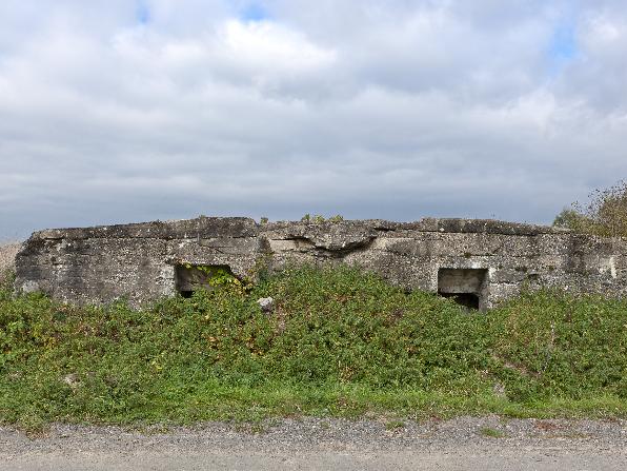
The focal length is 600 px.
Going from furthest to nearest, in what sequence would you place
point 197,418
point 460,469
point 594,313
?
point 594,313 > point 197,418 > point 460,469

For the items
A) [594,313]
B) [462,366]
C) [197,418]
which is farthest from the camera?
[594,313]

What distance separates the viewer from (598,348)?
312 inches

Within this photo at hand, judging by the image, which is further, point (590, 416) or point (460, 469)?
point (590, 416)

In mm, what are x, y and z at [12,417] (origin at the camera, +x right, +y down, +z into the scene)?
(-2921, 1764, 5768)

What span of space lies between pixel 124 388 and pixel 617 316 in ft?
23.2

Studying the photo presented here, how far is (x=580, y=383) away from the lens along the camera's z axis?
282 inches

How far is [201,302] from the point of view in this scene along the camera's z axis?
924cm

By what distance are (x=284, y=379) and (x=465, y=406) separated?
84.1 inches

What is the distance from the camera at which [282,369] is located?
7.39 metres

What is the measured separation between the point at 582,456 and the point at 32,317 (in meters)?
7.62

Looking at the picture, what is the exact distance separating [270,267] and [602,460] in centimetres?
605

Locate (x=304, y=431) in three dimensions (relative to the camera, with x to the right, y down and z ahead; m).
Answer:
(-0.08, 1.82, 5.57)

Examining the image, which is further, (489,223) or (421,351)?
(489,223)

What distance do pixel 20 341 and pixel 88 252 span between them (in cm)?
215

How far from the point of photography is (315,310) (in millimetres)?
8611

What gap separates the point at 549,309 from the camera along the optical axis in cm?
915

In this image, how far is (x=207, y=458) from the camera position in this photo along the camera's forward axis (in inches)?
194

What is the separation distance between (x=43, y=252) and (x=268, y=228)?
386cm

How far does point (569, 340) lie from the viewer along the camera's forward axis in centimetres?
818

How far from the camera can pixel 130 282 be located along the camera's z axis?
9958mm

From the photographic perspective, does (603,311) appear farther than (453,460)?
Yes

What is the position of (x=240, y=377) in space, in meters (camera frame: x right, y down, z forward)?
(-0.88, 1.71, 7.22)
